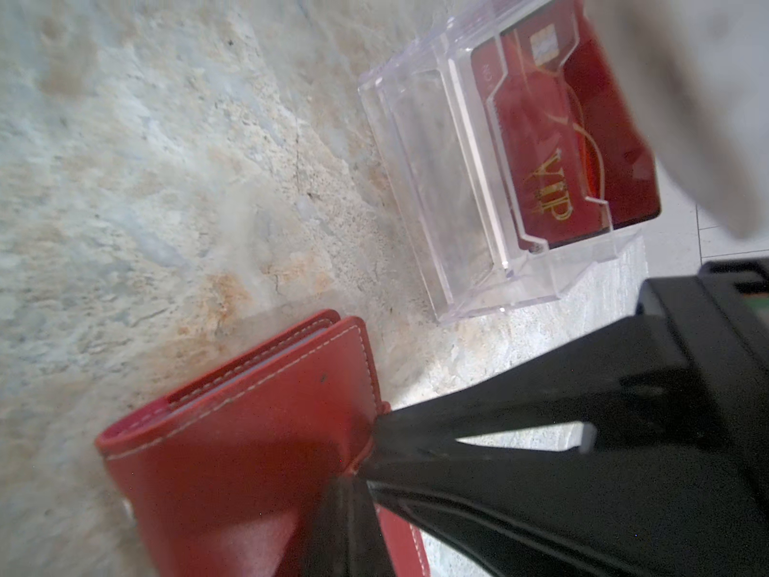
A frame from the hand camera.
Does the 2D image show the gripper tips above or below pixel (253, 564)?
above

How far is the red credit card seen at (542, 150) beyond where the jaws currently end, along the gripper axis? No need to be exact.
86 millimeters

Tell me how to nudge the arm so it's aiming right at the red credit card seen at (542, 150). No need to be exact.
right 86 millimeters; up 81 millimeters

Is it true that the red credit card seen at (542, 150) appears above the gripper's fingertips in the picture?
yes

